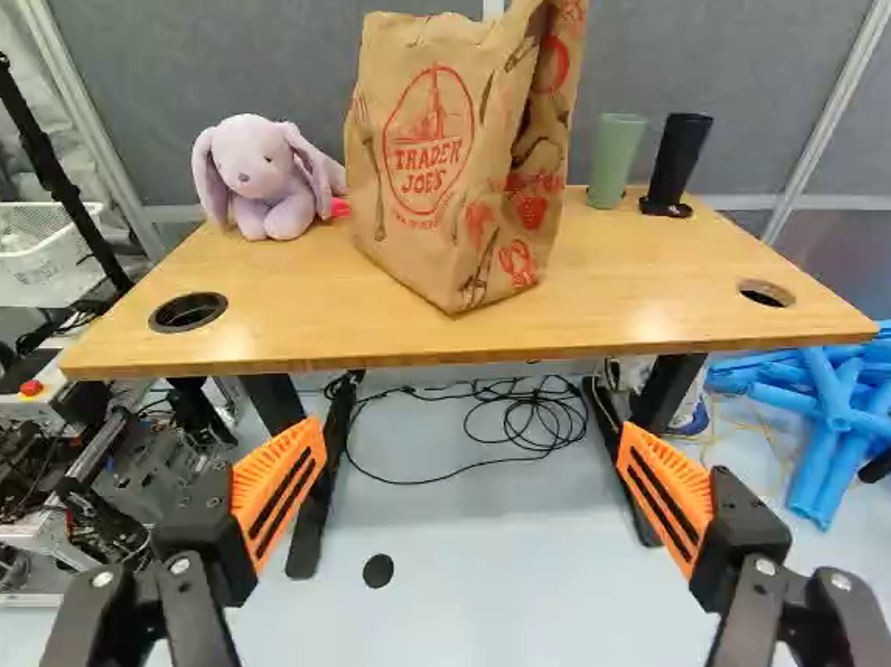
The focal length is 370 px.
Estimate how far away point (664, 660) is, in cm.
77.9
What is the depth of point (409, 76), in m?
0.501
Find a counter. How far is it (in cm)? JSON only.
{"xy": [649, 305], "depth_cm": 53.3}
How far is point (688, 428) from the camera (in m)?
1.173
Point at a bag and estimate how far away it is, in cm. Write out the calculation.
Position in the image: (457, 162)
Edge pixels: (436, 306), (472, 21)
Size in pixels = sqrt((472 - 436)**2 + (306 - 21)**2) = 287 px
Physical size ~ 33.9 cm
Depth = focal length * physical size / size in pixels = 370 * 33.9 / 287 = 43.7 cm
